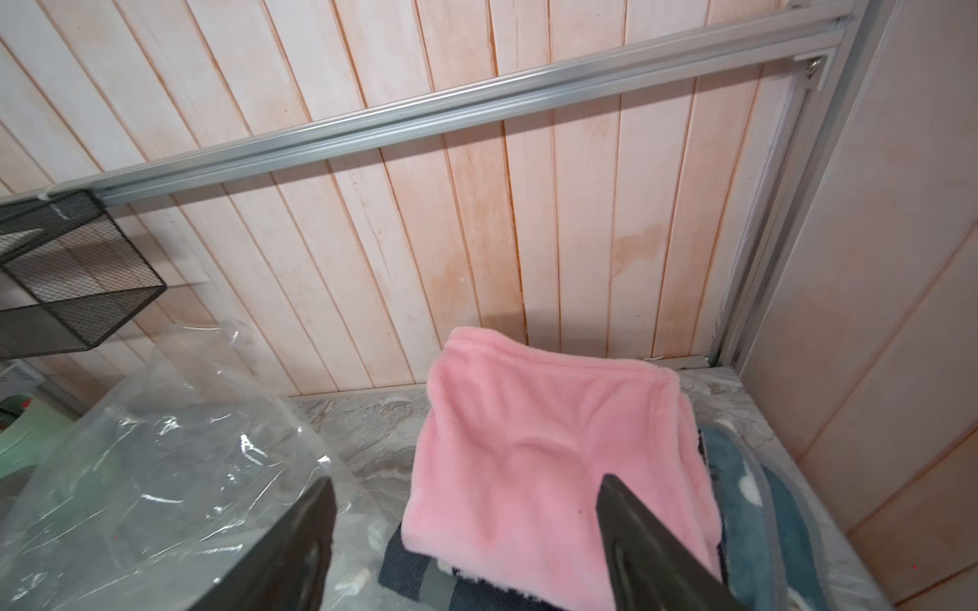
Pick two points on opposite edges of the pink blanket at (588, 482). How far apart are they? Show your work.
Real size ≈ 24.1 cm
Edge pixels: (417, 447), (717, 509)
Apparent size = √((717 − 417)² + (509 − 447)²) = 306 px
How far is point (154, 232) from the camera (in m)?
0.48
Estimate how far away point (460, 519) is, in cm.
27.4
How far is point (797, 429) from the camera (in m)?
0.39
